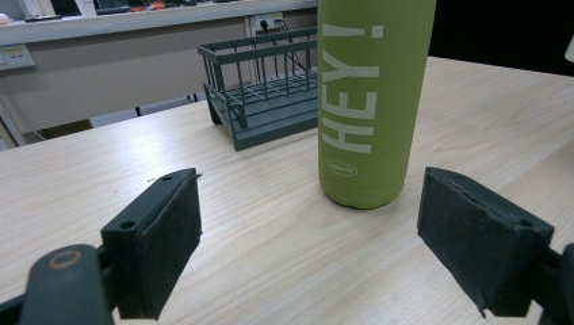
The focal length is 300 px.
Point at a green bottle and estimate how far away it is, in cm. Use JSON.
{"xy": [375, 31], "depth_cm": 16.0}
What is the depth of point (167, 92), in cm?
154.4
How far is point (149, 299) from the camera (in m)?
0.069
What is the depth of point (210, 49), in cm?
35.2
